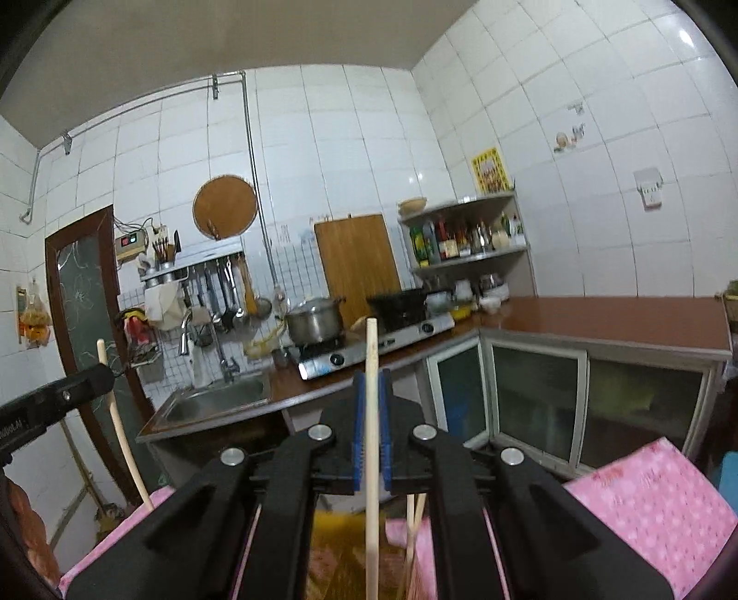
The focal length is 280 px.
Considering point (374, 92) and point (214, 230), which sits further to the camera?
point (374, 92)

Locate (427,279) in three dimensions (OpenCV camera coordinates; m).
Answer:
(0.369, -0.156, 1.801)

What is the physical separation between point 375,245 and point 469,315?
0.68 meters

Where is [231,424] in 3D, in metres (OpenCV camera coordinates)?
(-0.526, 0.462, 0.920)

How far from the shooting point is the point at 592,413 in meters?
0.74

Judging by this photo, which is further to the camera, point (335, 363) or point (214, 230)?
point (214, 230)

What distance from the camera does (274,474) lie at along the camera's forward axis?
61 millimetres

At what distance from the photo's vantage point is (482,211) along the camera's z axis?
1598 mm

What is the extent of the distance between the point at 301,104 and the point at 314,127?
8.59 inches

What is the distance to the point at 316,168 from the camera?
155.2 cm

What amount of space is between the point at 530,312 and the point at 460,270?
628mm

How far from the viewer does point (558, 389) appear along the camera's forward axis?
89.1cm

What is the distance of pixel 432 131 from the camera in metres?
1.88

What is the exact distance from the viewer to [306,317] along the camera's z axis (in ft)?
3.78

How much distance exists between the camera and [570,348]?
0.80 meters

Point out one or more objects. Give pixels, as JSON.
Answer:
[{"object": "pink flowered tablecloth", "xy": [646, 499]}, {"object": "holder", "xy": [342, 554]}]

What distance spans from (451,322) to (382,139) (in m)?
1.32

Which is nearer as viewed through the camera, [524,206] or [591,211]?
[591,211]
